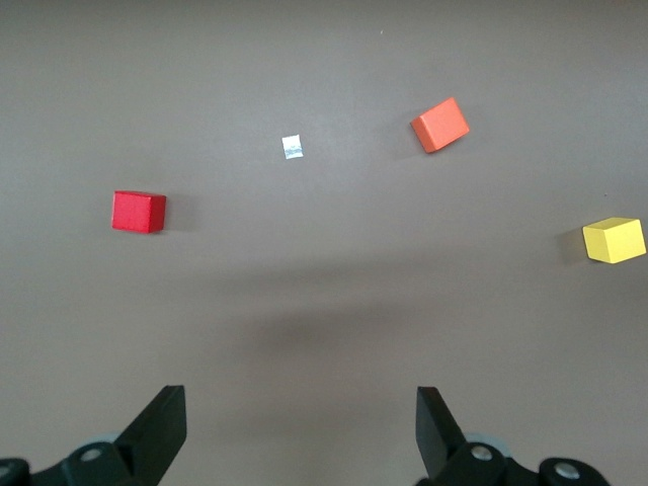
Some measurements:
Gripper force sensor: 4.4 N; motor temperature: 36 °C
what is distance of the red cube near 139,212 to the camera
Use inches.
20.3 inches.

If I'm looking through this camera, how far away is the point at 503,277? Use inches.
23.0 inches.

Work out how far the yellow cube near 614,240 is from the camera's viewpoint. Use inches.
21.0 inches.

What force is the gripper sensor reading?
The gripper force sensor reads 4.4 N.

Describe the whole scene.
Three cubes, one red, one orange and one yellow, are spread out on a plain grey surface, along with a small white square piece. Two black gripper fingers reach in from the bottom of the view.

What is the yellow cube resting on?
The yellow cube is on a plain grey surface.

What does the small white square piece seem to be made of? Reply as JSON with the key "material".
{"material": "paper"}

